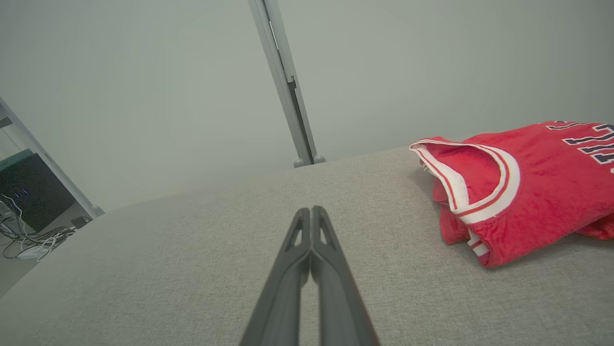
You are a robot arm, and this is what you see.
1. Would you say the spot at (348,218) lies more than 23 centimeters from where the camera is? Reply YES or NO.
YES
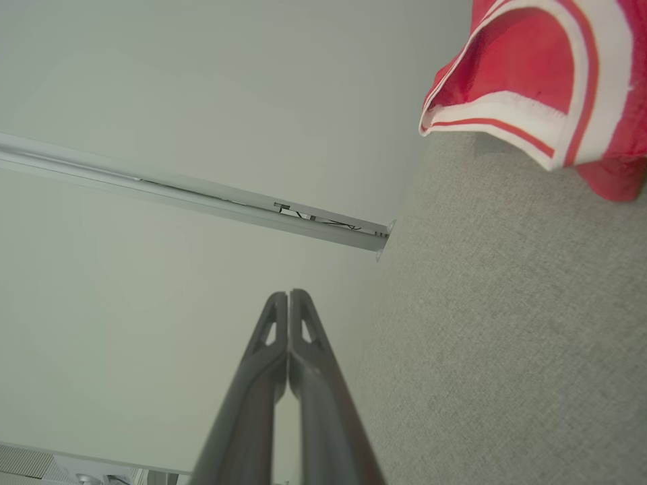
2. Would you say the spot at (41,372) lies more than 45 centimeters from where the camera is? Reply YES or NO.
YES
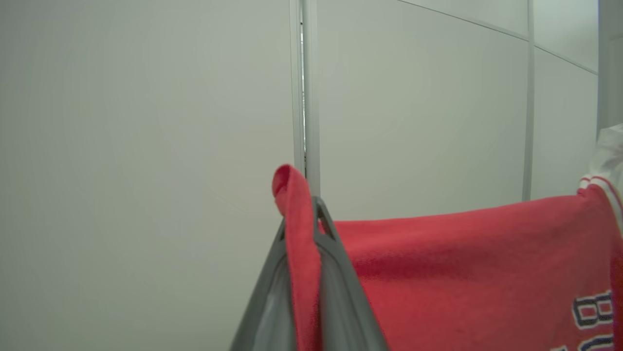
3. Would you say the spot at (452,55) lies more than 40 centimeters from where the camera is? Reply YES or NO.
YES
